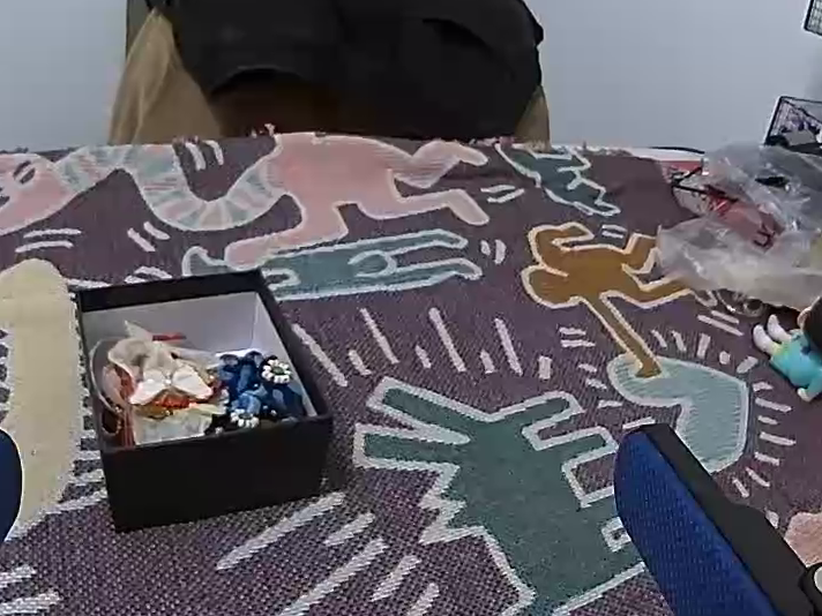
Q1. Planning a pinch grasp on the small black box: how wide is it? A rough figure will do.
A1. about 112 millimeters

